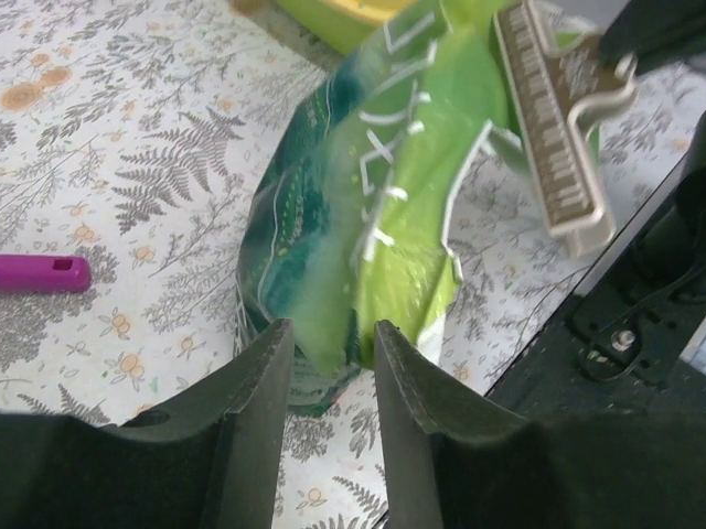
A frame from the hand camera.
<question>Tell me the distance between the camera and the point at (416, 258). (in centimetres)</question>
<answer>Somewhere near 17 cm.</answer>
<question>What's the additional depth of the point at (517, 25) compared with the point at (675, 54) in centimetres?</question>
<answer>Just about 5 cm.</answer>
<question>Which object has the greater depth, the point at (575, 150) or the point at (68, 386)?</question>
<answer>My answer is the point at (68, 386).</answer>
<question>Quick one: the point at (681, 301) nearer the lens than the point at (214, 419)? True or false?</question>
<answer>false</answer>
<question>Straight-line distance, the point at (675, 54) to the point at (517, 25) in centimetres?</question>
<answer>7 cm</answer>
